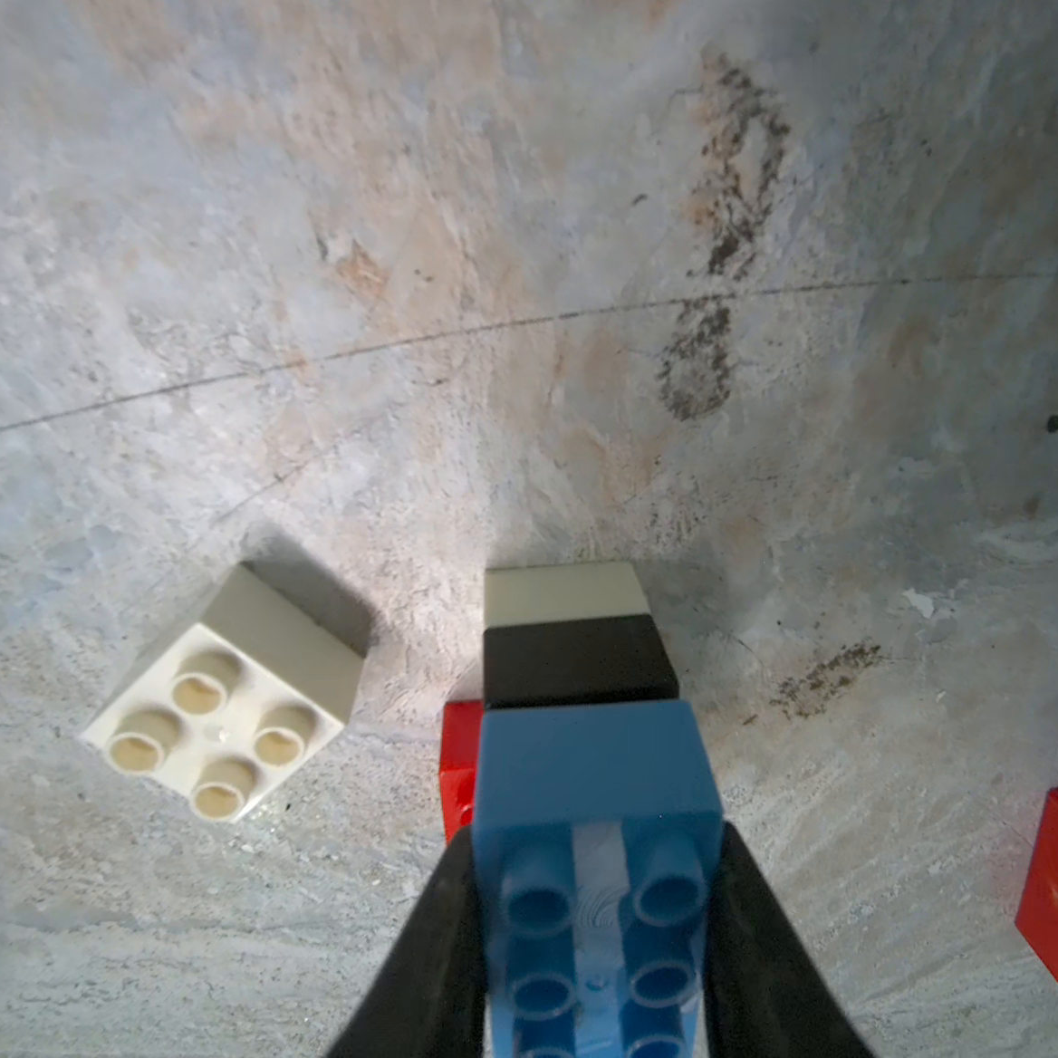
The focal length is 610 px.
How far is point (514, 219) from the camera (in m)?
0.10
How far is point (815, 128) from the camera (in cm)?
10.5
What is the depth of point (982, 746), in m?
0.18
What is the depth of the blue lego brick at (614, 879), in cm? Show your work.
Physical size: about 3.1 cm
Edges: (476, 879), (712, 879)
Size in pixels = 712 - 476 = 236 px
Depth = focal length * physical size / size in pixels = 610 * 3.1 / 236 = 8.0 cm
